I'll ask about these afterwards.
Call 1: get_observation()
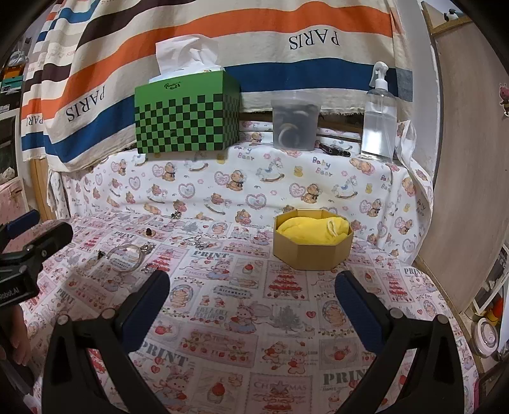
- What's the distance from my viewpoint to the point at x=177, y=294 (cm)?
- 20.0 centimetres.
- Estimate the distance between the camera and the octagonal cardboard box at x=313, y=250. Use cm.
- 23.2 centimetres.
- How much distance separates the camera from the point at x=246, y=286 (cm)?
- 22.0 centimetres.
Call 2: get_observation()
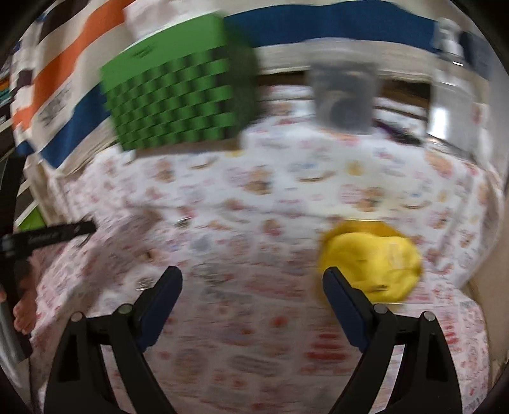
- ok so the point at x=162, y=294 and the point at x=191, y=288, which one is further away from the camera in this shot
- The point at x=191, y=288.
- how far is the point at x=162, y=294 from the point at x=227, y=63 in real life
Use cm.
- 18.0 centimetres.
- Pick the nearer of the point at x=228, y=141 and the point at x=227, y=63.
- The point at x=227, y=63.
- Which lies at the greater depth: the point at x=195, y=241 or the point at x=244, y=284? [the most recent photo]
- The point at x=195, y=241.
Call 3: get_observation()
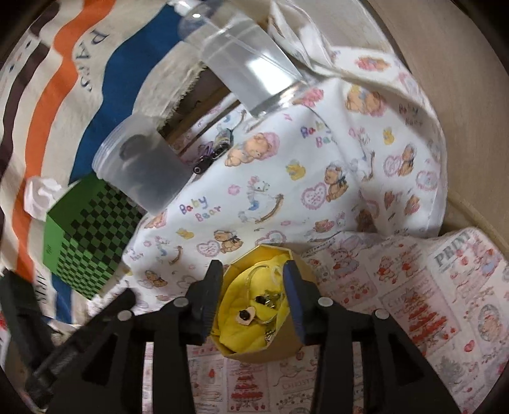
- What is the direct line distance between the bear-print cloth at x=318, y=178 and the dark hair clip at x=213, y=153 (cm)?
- 10.0 centimetres.
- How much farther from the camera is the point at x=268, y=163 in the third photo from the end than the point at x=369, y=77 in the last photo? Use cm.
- 20.3 centimetres.
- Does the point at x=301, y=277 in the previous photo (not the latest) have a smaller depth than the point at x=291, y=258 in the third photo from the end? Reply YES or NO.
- YES.
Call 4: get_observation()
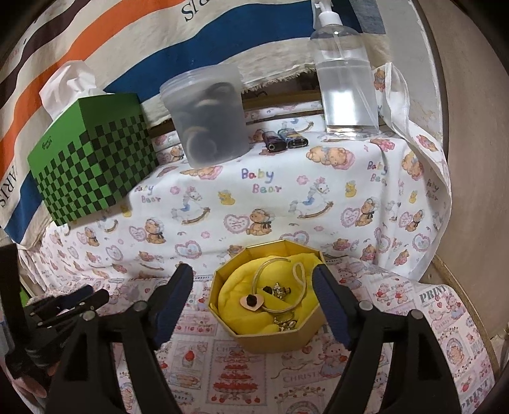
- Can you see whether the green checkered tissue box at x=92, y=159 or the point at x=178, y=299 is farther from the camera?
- The green checkered tissue box at x=92, y=159.
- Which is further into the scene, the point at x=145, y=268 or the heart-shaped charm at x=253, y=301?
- The point at x=145, y=268.
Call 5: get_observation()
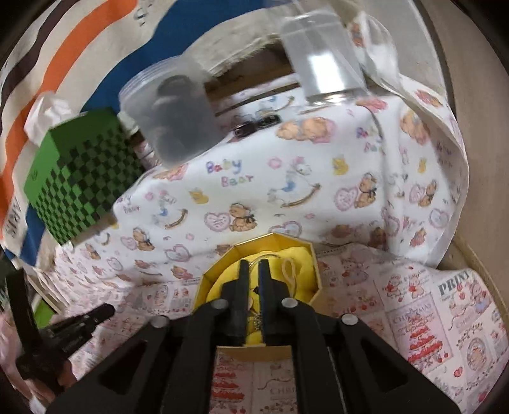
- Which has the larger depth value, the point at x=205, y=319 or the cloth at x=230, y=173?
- The cloth at x=230, y=173.
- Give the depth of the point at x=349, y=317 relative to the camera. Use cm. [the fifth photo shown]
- 6.4 centimetres.
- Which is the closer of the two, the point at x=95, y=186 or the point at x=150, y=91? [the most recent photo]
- The point at x=150, y=91.
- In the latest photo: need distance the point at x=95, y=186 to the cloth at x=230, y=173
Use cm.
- 16.7 centimetres.
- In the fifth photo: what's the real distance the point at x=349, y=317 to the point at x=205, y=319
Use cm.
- 5.7 centimetres.
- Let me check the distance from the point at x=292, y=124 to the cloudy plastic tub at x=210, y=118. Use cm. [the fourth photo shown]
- 12.8 centimetres.
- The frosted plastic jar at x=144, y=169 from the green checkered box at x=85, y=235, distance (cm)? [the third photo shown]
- 13.3 centimetres.
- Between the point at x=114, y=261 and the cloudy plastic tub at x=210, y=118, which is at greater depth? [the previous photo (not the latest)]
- The point at x=114, y=261.
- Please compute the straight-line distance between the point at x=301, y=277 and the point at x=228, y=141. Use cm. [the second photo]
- 16.8 centimetres.
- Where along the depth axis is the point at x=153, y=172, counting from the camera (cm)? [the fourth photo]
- 24.5 centimetres.
